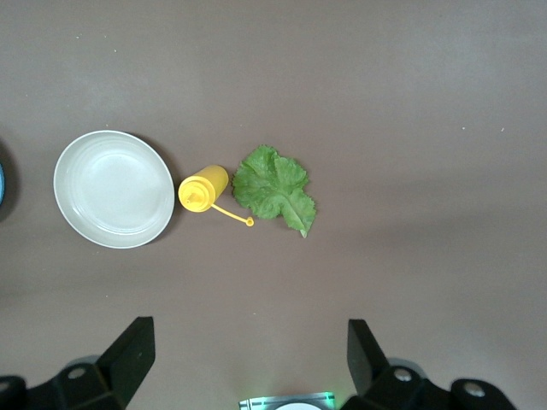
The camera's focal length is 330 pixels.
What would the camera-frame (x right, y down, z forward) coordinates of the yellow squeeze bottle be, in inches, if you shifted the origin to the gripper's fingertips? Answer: (-3.2, -3.2, 9.7)
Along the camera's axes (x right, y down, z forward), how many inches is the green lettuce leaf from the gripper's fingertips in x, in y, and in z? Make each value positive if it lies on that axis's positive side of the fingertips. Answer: (0.0, -4.0, 15.0)
